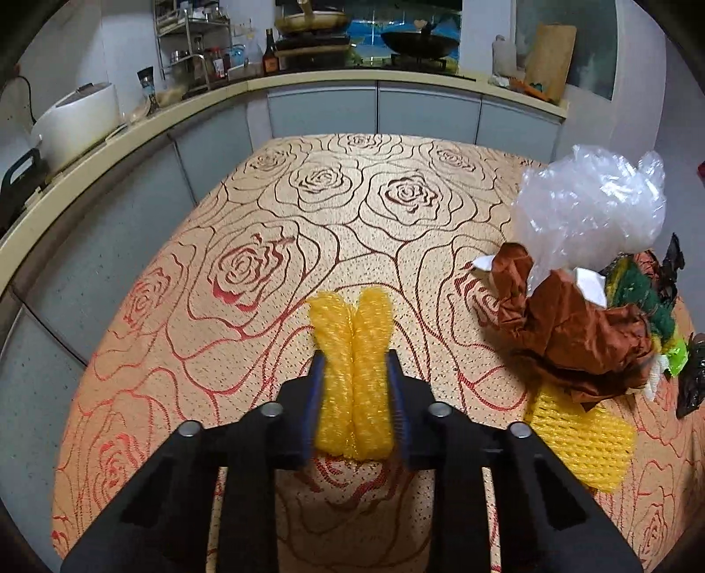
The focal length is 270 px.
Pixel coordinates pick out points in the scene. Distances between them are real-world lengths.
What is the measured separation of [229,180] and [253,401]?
0.29m

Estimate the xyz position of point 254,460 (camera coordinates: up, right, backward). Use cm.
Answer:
(-4.3, -2.5, -5.7)

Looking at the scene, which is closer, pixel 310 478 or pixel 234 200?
pixel 310 478

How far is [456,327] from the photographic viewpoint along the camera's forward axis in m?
0.15

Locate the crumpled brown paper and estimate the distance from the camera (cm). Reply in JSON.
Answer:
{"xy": [573, 335], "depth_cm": 8.6}

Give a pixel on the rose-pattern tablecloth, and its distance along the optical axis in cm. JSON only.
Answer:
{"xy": [397, 194], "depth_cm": 25.7}

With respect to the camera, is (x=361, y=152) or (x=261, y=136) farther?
(x=261, y=136)

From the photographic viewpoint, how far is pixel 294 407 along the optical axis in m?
0.08

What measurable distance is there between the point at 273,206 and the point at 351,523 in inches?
10.17

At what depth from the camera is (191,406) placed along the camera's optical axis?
12.1 centimetres

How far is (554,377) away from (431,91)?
0.92 meters

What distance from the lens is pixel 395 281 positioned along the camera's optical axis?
179 mm

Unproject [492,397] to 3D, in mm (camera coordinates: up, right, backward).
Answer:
(-55, 75, -123)

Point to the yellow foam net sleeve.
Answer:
[353, 366]

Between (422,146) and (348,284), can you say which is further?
(422,146)

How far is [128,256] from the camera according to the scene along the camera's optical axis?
33.2 cm

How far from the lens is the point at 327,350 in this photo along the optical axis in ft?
0.41

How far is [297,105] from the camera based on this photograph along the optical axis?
72.6 cm

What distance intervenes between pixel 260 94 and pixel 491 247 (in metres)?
0.89

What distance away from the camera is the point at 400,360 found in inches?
5.59
